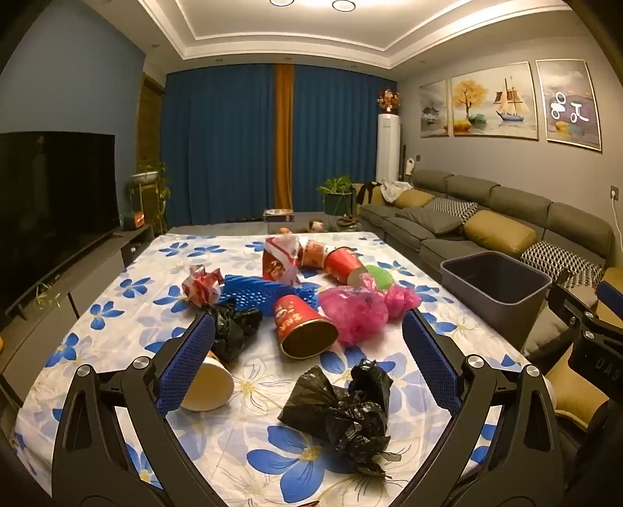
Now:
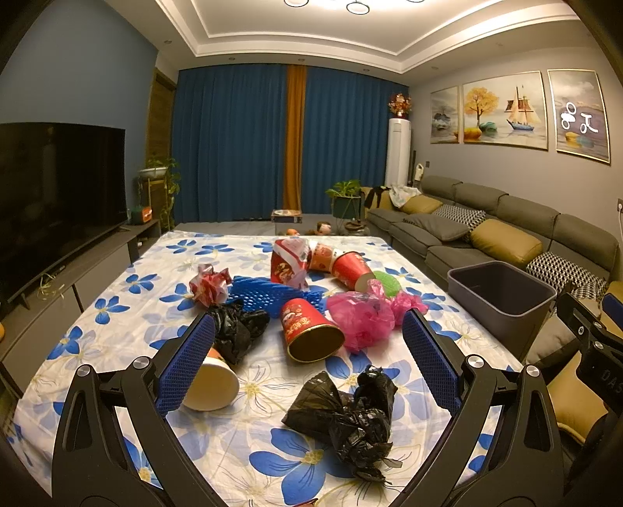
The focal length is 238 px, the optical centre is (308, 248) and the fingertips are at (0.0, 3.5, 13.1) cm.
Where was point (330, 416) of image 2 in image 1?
[326, 411]
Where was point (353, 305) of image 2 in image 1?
[345, 299]
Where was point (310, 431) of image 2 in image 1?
[306, 427]
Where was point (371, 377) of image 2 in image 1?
[365, 370]
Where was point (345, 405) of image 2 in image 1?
[341, 400]
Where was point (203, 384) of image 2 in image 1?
[200, 384]
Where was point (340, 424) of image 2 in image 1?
[336, 419]
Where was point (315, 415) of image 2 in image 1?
[311, 410]
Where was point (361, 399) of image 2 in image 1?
[357, 393]
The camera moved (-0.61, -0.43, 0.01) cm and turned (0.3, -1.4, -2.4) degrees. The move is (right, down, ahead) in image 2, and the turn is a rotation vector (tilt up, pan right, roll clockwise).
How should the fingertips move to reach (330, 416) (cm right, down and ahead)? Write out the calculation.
In image 1: (326, 411)
Lens distortion: too large to triangulate
Estimated depth ~ 17.3 cm
Right of the camera ~ 2.0 cm
Down from the camera ~ 15.1 cm
Offset = (right, down, depth) - fingertips = (2.0, 15.1, 17.3) - (0.0, 3.5, 13.1) = (2.0, 11.6, 4.2) cm
Is that point where the fingertips would close? no
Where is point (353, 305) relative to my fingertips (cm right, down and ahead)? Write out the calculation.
In image 1: (345, 299)
Lens distortion: small
With the camera's turn undone = (345, 299) rotated by (-0.3, 1.4, 2.4) degrees = (349, 302)
Disparity in x = 349 - 353 = -4 px, too small to triangulate
Estimated depth ~ 31.9 cm
Right of the camera ~ 6.2 cm
Down from the camera ~ 8.0 cm
Offset = (right, down, depth) - fingertips = (6.2, 8.0, 31.9) - (0.0, 3.5, 13.1) = (6.2, 4.5, 18.8) cm
Is that point where the fingertips would close? no
